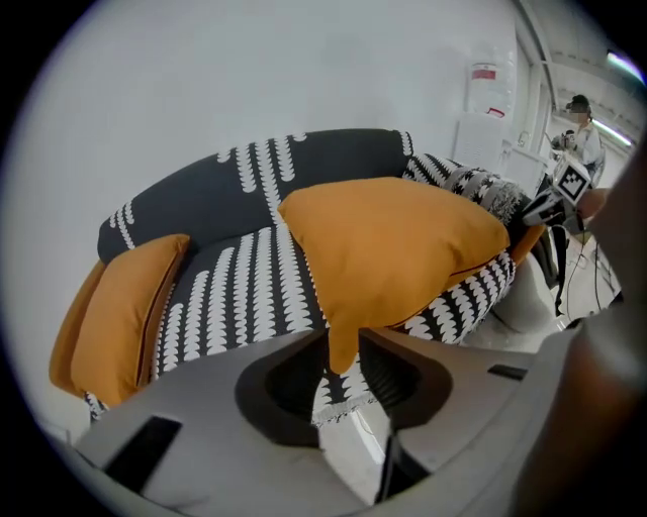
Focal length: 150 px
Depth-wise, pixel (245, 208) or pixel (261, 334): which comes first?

pixel (261, 334)

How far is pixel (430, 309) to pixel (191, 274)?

24.6 inches

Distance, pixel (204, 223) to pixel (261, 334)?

16.8 inches

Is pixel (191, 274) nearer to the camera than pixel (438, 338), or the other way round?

pixel (438, 338)

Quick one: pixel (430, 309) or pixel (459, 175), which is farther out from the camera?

pixel (459, 175)

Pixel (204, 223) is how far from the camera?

16.7 inches

